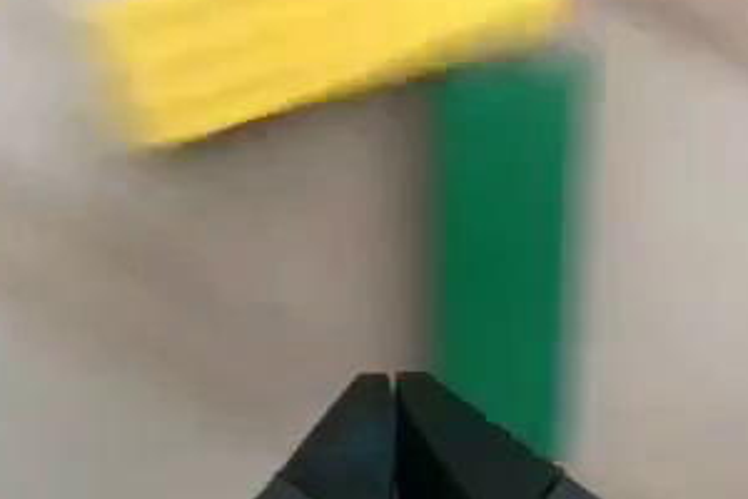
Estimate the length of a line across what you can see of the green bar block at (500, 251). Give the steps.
Physical span ≈ 2.3 cm
Edge pixels: (435, 248), (575, 256)
Span in pixels = √((575 − 435)² + (256 − 248)²) = 140 px
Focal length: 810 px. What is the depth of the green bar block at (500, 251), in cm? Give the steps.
Depth = focal length × physical span / span in pixels = 810 × 2.3 / 140 = 13.3 cm
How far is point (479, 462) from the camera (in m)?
0.077
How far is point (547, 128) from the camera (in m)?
0.127
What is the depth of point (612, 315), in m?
0.149
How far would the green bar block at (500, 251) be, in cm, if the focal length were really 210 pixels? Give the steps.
Depth = focal length × physical span / span in pixels = 210 × 2.3 / 140 = 3.4 cm
